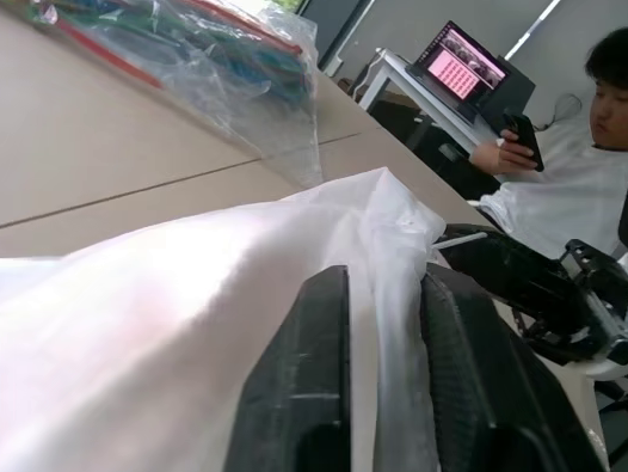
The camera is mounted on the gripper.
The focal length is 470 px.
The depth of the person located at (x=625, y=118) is 38.3 inches.
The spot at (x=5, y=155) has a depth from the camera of 9.7 inches.
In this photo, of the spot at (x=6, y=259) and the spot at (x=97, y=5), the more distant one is the spot at (x=97, y=5).
